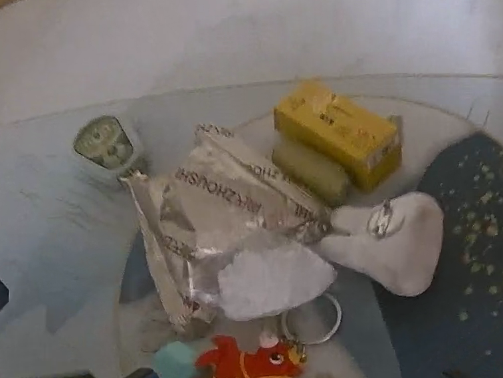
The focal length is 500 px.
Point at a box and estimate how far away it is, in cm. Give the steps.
Pixel: (313, 114)
Edges: (289, 94), (395, 169)
Apparent size = √((395 − 289)² + (169 − 94)²) = 130 px
Real size ≈ 7.8 cm
Distance from the camera = focal length × real size ÷ apparent size = 500 × 7.8 ÷ 130 = 30.0 cm
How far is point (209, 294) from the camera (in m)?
0.235
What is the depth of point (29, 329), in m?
0.283
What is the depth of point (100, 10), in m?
0.499
